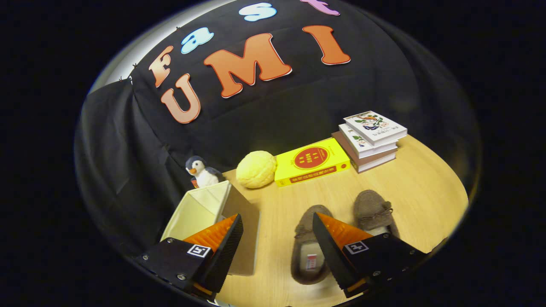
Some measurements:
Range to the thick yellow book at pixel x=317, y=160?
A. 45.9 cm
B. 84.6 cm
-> A
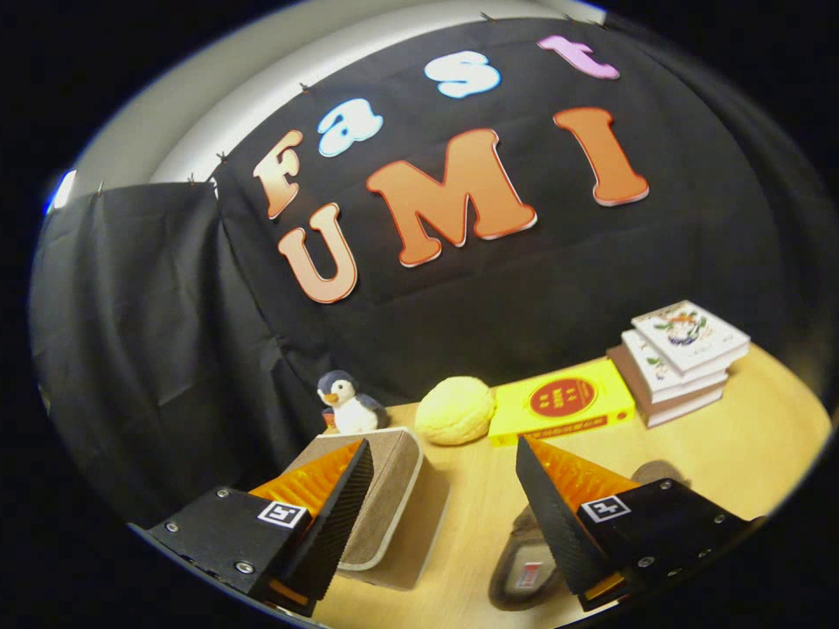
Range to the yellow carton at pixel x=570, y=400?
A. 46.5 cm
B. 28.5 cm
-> A
